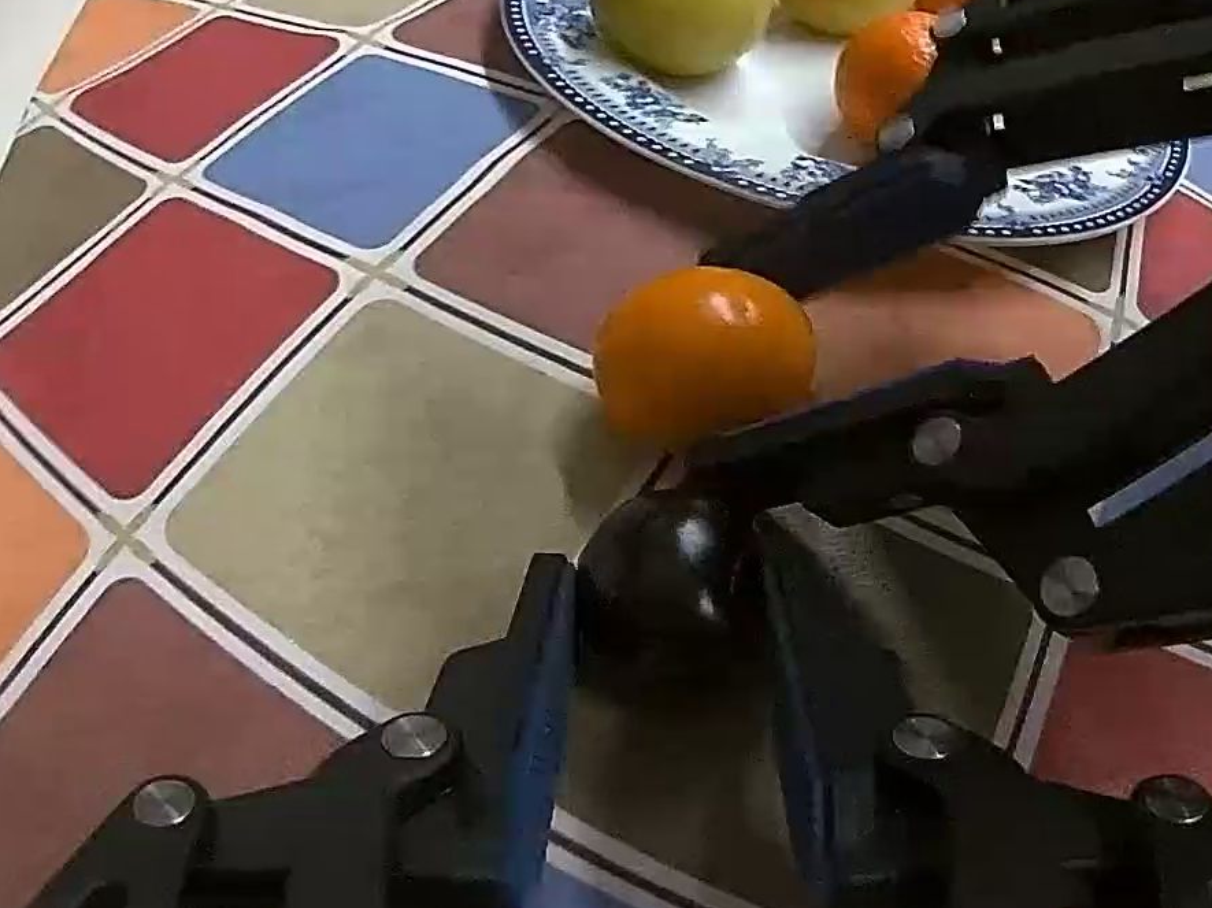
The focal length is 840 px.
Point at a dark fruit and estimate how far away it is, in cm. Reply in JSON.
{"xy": [664, 621], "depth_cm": 10.7}
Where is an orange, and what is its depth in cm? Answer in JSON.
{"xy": [703, 348], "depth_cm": 13.1}
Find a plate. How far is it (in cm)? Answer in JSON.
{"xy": [756, 132], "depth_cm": 20.1}
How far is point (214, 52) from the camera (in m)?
0.229
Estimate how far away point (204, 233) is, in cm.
17.7
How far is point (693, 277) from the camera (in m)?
0.138
